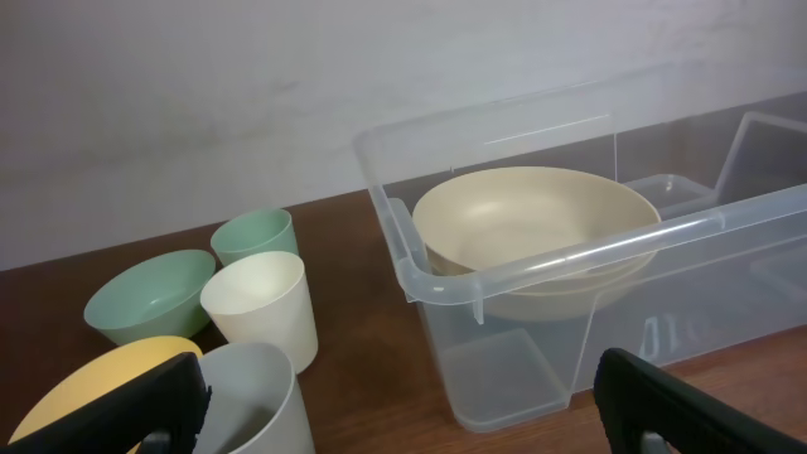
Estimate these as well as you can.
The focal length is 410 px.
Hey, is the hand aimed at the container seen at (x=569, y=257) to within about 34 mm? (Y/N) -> N
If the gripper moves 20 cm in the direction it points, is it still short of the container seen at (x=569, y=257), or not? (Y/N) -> N
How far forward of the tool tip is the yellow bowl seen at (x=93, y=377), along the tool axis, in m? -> about 0.153 m
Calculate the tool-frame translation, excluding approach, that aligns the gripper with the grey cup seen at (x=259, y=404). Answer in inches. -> left: 3.6 in / down: 5.5 in
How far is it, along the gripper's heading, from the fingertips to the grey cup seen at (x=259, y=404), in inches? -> about 4.4 in
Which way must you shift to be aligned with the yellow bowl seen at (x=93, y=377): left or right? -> left
